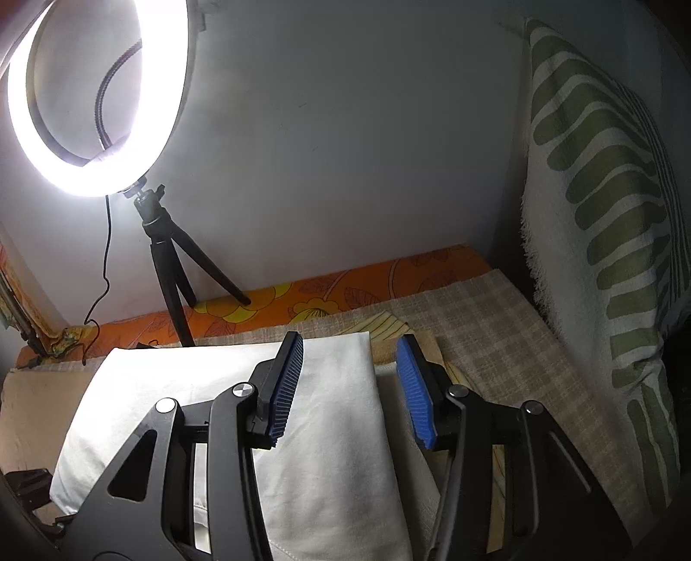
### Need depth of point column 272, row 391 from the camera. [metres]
0.078

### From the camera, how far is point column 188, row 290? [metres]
0.333

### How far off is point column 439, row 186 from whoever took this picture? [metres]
0.337

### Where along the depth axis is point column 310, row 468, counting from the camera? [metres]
0.120

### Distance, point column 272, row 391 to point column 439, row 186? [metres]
0.341

